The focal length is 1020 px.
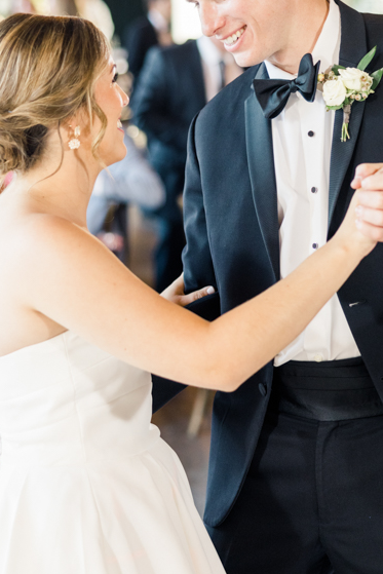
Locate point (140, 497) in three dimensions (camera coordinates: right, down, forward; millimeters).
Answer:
(-77, 315, 1544)

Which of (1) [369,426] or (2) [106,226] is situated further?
(2) [106,226]

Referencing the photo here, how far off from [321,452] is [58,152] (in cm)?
64

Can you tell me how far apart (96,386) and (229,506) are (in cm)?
38

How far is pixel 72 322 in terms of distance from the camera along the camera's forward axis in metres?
1.42

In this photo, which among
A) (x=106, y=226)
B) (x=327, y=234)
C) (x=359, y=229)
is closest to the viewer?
(x=359, y=229)

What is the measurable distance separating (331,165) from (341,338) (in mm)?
280

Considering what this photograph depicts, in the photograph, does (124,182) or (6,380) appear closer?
(6,380)

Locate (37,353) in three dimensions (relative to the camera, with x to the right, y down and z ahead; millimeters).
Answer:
(-225, 98, 1508)

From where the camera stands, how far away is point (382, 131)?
1.60 meters

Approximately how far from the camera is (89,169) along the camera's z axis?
1588 mm

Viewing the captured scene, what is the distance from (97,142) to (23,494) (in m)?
0.54

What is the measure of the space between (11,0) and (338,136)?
8.30m

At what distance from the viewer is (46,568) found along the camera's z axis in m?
1.47

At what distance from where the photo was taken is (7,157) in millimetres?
1534

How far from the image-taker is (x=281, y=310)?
1386 millimetres

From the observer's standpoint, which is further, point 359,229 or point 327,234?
point 327,234

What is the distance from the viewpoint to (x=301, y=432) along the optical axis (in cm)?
170

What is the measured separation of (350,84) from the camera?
4.99 ft

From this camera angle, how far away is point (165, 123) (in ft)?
17.8

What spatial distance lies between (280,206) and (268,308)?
35cm

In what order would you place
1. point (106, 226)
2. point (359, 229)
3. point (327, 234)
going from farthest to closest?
point (106, 226) > point (327, 234) > point (359, 229)

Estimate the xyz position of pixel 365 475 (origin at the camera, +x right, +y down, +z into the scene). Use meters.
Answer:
(0.28, 0.31, 1.66)
